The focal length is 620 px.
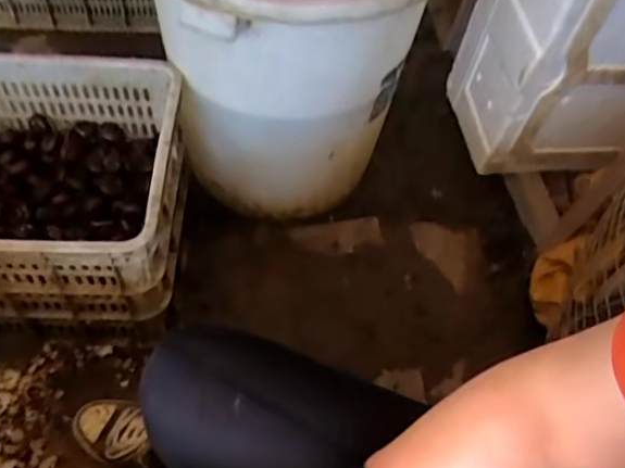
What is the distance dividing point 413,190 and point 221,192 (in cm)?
43.0

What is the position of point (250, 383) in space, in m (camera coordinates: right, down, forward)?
(-0.049, 0.118, 0.479)

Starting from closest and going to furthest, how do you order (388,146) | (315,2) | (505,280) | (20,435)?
(315,2)
(20,435)
(505,280)
(388,146)

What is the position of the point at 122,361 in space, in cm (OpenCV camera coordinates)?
(-30.4, 20.3, 96.3)

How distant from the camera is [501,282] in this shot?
109.2 cm

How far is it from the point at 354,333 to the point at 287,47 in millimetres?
481

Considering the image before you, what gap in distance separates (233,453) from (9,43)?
1342 millimetres

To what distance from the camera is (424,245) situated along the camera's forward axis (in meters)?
1.148

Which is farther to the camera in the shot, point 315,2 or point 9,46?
point 9,46

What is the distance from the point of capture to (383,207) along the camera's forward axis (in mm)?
1336

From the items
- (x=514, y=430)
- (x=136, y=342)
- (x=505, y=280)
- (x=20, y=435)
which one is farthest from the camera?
(x=505, y=280)

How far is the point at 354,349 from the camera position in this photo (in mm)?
1015

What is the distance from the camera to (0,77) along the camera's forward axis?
0.966m

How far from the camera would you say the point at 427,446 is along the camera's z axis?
40.4 centimetres

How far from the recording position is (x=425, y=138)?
1.322 m

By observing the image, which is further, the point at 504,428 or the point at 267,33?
the point at 267,33

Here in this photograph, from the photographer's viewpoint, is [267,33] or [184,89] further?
[184,89]

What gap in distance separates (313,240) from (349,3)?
0.476m

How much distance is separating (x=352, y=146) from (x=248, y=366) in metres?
0.617

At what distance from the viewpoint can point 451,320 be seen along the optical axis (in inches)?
41.94

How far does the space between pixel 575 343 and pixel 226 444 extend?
257 mm

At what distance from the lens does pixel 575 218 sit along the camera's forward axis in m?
1.019

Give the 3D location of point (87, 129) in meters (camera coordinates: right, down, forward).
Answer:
(-0.392, -0.181, 1.057)
